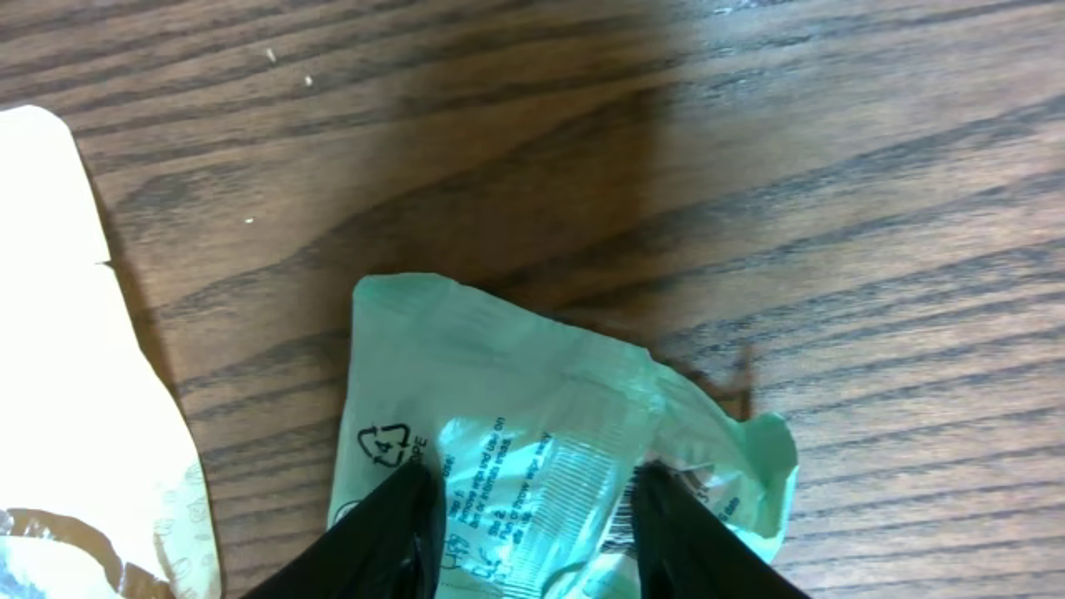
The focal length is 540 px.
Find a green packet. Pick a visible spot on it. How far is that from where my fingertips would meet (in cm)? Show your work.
Where the fingertips would meet: pixel (529, 492), depth ≈ 9.5 cm
Green packet: pixel (496, 393), depth ≈ 8.4 cm
Ahead = object depth − fingertip depth = 8.4 − 9.5 = -1.1 cm
Right of the fingertips ≈ -0.5 cm
Down from the fingertips ≈ -1.9 cm
Straight-line distance = √(ahead² + right² + down²) = √((-1.1)² + (-0.5)² + (-1.9)²) = 2.3 cm
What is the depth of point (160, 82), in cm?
8.7
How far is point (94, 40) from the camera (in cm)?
8.5
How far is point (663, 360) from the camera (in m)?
0.096
